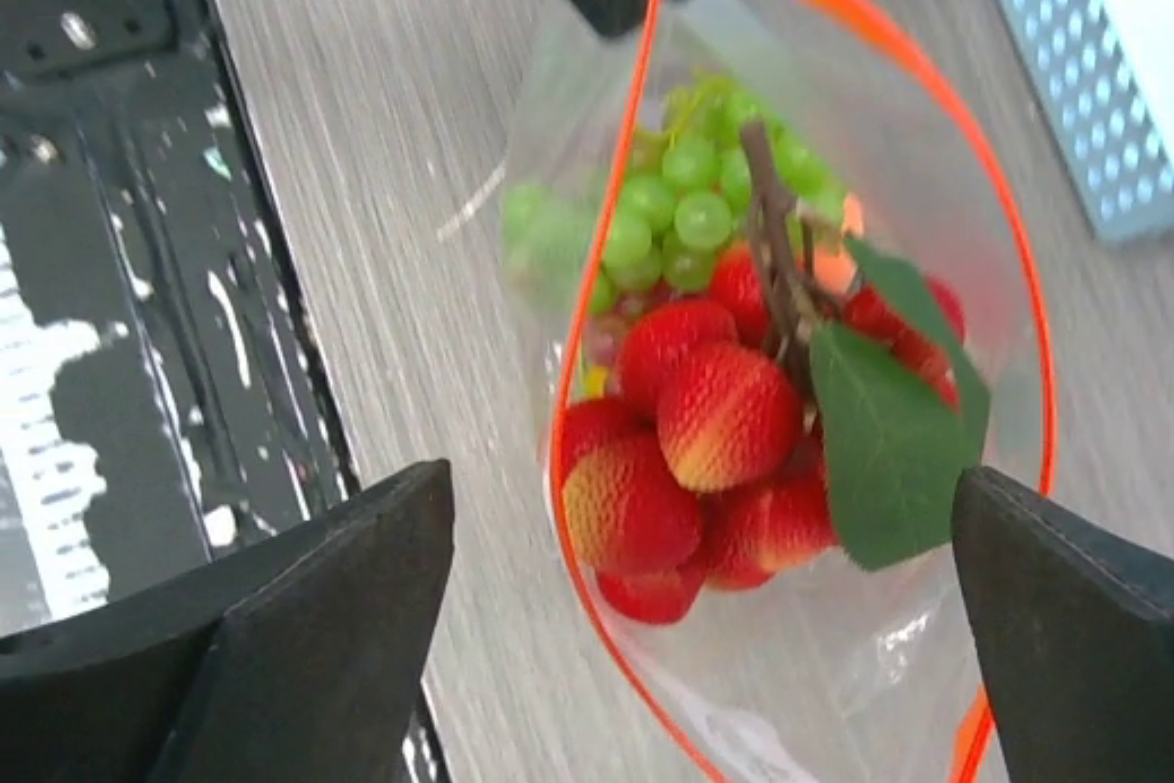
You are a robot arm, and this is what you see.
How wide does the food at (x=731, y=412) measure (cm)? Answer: 3.6 centimetres
